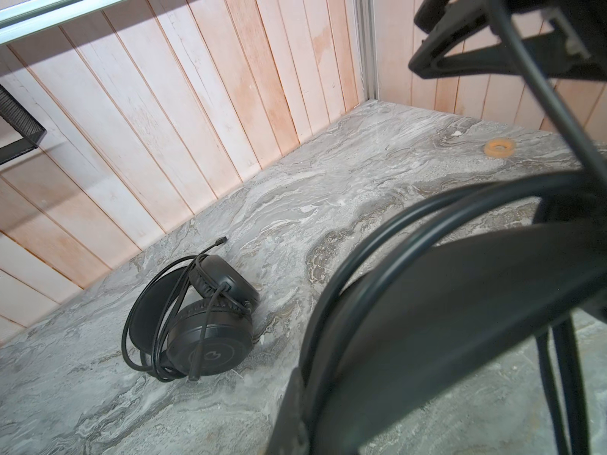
Of the pair the surface at (370, 136) and the surface at (301, 365), the one farther out is the surface at (370, 136).
Of the pair the surface at (285, 429) and the surface at (216, 293), the one farther out is the surface at (216, 293).
Of the pair the surface at (92, 319) and the surface at (202, 390), the one farther out is the surface at (92, 319).
In camera coordinates, the surface at (248, 422) has a depth of 29.4 cm.
As the crow flies, the surface at (248, 422) to the surface at (216, 293) is 14.6 cm.
